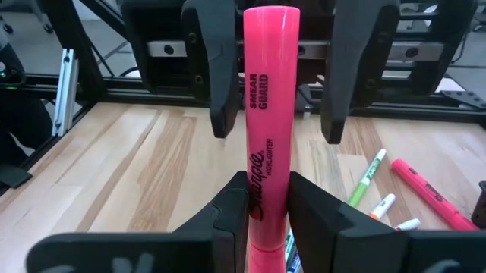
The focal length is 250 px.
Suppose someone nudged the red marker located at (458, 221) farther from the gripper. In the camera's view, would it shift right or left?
right
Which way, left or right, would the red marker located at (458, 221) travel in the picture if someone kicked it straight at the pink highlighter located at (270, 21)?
left
